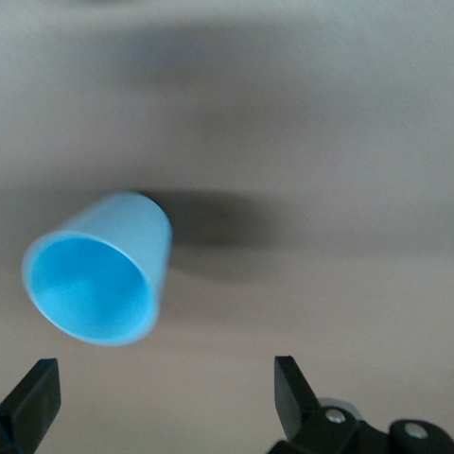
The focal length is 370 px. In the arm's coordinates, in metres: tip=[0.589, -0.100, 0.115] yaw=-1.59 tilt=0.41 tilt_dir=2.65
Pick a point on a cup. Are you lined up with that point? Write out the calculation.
Cup: at (94, 273)
Going straight down, the gripper lands at: (209, 227)
Error right in the picture ~ -0.076 m
Error up in the picture ~ -0.019 m
Picture right, in the arm's axes = (cos(yaw), sin(yaw)) = (cos(-1.59), sin(-1.59)) = (-0.019, -1.000)
Picture up, in the arm's axes = (-sin(yaw), cos(yaw)) = (1.000, -0.019)
Move = error right * picture right + error up * picture up = -0.076 * (-0.019, -1.000) + (-0.019) * (1.000, -0.019) = (-0.018, 0.076) m
New position = tip + move = (0.589, -0.100) + (-0.018, 0.076) = (0.571, -0.024) m
Distance to move = sqrt((-0.018)**2 + 0.076**2) = 0.078 m
Lined up (within 0.02 m)? 0.078 >= 0.02, so no
